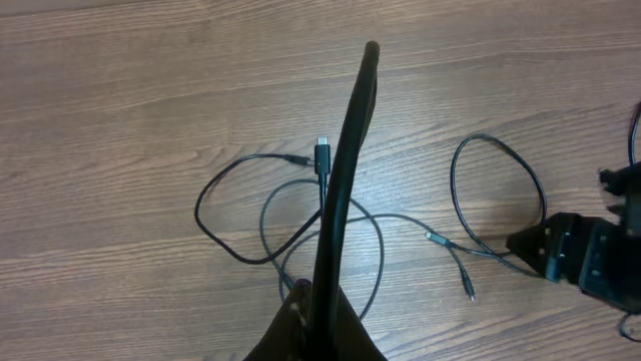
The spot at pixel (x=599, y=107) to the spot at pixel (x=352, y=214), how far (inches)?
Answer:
Around 16.4 in.
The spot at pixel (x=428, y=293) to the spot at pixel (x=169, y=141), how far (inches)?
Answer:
Around 17.0 in.
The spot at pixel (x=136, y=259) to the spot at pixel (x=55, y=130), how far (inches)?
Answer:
Around 9.1 in.
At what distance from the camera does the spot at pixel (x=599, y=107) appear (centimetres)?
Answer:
Around 49.4 cm.
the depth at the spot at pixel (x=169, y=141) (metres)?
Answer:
Around 0.480 m.
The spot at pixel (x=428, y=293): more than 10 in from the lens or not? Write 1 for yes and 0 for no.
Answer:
1
